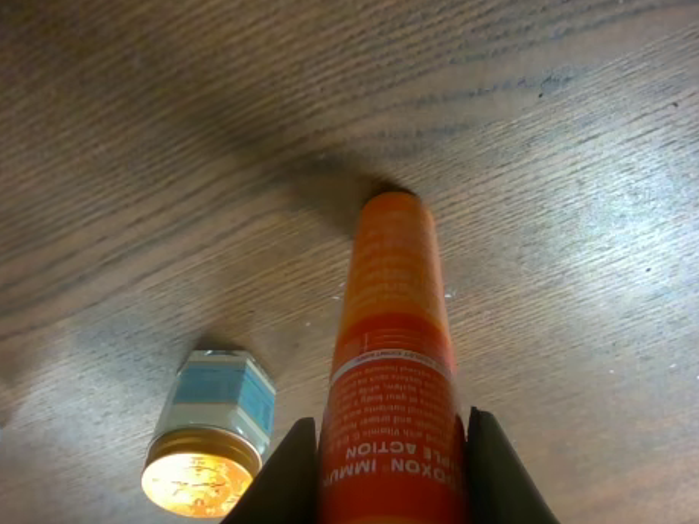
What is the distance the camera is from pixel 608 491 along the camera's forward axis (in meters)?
0.271

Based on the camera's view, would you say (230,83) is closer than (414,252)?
No

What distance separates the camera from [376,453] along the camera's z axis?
0.072 meters

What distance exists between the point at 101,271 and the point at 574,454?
0.240m

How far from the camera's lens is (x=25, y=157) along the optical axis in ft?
0.530

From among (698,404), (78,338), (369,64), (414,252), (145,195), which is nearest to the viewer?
(414,252)

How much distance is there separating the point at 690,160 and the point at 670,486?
20.3cm

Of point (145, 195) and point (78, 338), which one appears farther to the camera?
point (78, 338)

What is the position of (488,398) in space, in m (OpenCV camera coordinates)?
(0.065, 0.063, 0.227)

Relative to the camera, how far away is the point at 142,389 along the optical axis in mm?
217

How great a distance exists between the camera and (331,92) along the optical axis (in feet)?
0.503

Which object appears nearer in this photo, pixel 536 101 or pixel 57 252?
pixel 536 101

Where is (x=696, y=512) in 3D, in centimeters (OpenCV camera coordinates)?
(20.9, 15.1, 28.7)

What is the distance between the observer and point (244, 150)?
162mm

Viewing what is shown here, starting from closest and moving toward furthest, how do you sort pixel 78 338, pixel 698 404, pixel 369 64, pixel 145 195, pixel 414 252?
1. pixel 414 252
2. pixel 369 64
3. pixel 145 195
4. pixel 78 338
5. pixel 698 404

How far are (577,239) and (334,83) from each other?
0.107 metres

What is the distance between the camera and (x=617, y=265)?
0.190 m

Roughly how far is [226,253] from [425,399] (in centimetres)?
11.9

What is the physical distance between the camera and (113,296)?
190mm

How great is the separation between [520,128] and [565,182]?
2.7 cm

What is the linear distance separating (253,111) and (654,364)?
204mm

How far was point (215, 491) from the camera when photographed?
0.173 meters

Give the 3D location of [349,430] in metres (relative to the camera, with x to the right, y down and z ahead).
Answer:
(0.000, 0.026, 0.077)
